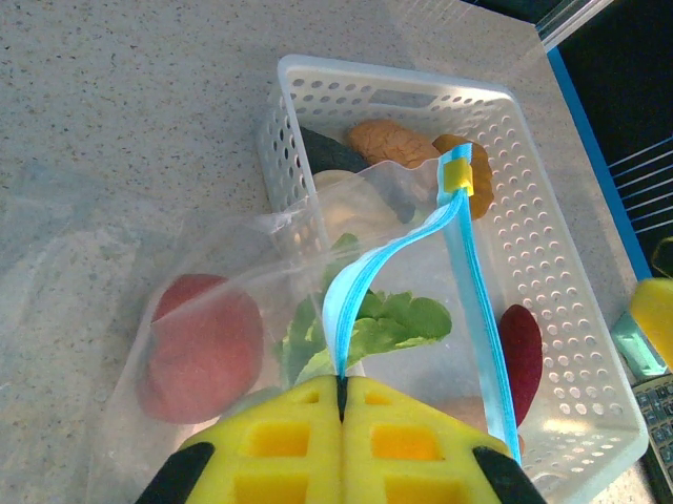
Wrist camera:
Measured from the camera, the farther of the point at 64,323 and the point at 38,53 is the point at 38,53.
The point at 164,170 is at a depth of 29 centimeters.
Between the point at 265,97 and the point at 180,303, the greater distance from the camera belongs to the point at 265,97.
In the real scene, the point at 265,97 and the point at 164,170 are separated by 12 centimeters, point to point.
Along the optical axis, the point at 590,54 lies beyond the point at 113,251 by 39 centimeters.
